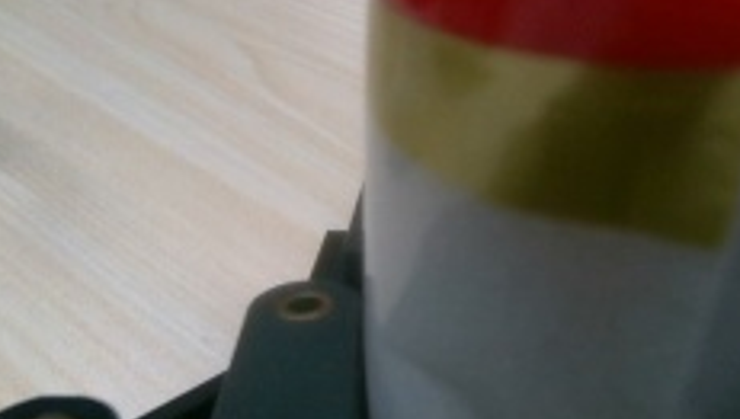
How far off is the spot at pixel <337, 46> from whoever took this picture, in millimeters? Close to 311 mm.
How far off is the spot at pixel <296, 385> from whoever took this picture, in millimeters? Close to 66 mm.
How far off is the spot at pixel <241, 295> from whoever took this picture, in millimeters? Close to 206 mm.
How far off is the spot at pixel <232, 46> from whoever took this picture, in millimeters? Close to 313 mm.
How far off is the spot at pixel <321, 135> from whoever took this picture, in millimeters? Close to 262 mm.
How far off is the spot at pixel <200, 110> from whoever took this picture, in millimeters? Close to 275 mm.
